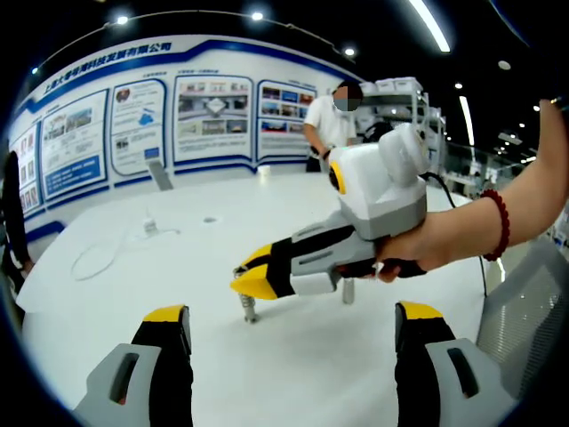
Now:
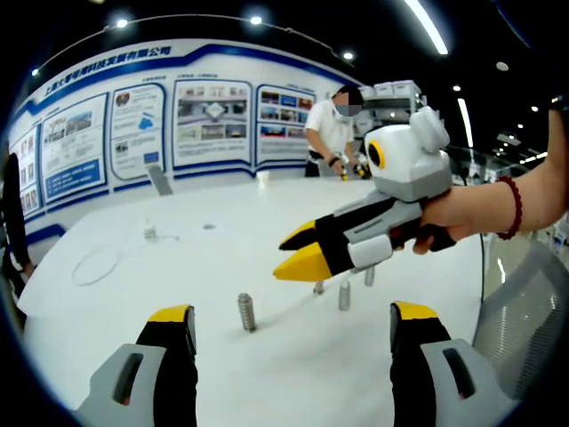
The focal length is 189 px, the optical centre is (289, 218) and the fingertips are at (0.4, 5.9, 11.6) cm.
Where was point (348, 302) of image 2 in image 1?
[352, 296]
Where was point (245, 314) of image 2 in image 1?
[246, 304]
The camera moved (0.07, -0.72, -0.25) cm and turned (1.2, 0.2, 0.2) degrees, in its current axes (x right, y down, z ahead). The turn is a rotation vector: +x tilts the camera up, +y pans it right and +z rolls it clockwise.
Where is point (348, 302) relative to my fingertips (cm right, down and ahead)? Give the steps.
Same point in image 1: (352, 296)
Lens distortion: too large to triangulate
Depth ≈ 23.9 cm
Right of the camera ≈ 8.4 cm
Down from the camera ≈ 11.9 cm
Offset = (right, down, depth) - fingertips = (8.4, 11.9, 23.9) - (0.4, 5.9, 11.6) = (8.0, 6.0, 12.3) cm
If I closed now, would that point be between the fingertips? no
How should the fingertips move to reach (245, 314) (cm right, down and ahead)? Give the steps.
Same point in image 1: (246, 304)
Lens distortion: too large to triangulate
Depth ≈ 18.8 cm
Right of the camera ≈ -4.9 cm
Down from the camera ≈ 10.8 cm
Offset = (right, down, depth) - fingertips = (-4.9, 10.8, 18.8) - (0.4, 5.9, 11.6) = (-5.3, 4.9, 7.2) cm
If I closed now, would that point be between the fingertips? no
